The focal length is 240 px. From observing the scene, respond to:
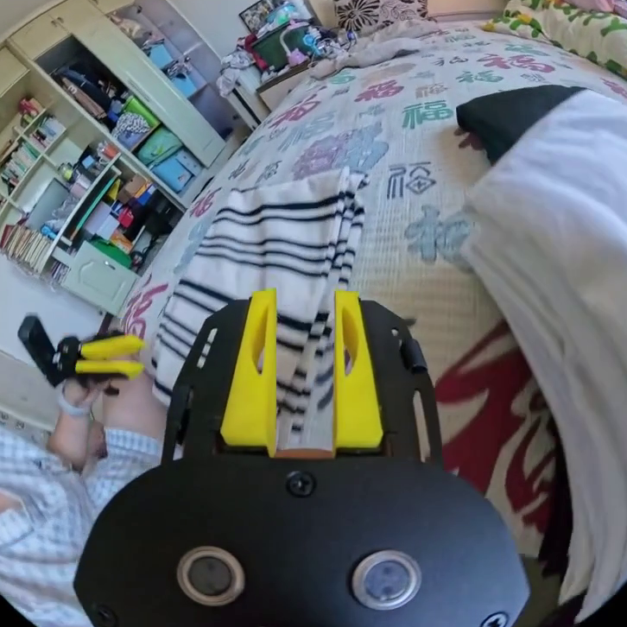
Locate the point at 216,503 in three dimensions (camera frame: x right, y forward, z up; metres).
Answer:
(-0.020, 0.041, -0.042)

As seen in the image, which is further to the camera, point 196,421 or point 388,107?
point 388,107

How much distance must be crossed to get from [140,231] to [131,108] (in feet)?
3.830

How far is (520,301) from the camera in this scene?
4.12 inches

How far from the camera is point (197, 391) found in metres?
0.070

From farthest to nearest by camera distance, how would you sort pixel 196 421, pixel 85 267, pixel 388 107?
pixel 85 267 > pixel 388 107 > pixel 196 421

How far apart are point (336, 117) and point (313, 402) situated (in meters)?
0.584

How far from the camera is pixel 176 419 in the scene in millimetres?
64

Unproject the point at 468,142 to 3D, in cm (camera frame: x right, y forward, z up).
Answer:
(21.2, 23.6, 22.4)

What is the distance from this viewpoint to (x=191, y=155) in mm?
1840

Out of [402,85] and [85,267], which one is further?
[85,267]

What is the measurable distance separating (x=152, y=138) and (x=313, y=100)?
1.892 m

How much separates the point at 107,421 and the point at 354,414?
1.969 feet

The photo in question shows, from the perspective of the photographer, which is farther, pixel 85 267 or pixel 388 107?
pixel 85 267

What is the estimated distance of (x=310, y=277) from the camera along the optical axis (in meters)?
0.261

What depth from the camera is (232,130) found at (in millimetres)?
2207

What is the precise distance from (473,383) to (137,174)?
93.70 inches

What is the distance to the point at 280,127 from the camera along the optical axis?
590mm

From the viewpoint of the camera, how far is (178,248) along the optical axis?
1.720ft

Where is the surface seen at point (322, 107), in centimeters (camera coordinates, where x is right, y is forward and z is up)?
(3.1, 51.9, 56.0)

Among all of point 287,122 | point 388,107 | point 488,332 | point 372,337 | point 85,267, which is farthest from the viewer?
point 85,267

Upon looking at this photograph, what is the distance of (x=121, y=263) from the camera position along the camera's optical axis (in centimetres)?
167.1

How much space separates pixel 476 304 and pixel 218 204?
0.569m
